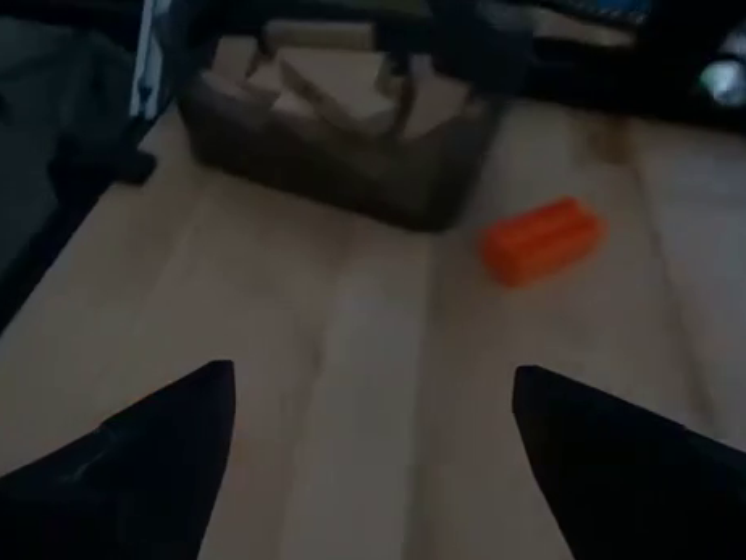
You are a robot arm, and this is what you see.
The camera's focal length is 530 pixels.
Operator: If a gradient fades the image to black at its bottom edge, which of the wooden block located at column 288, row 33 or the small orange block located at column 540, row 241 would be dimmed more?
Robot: the small orange block
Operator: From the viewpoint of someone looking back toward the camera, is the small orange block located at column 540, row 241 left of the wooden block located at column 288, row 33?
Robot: yes
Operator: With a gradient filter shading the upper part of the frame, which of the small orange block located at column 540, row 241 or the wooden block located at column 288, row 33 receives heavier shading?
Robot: the wooden block
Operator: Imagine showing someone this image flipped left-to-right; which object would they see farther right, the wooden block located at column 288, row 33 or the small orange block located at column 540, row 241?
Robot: the wooden block
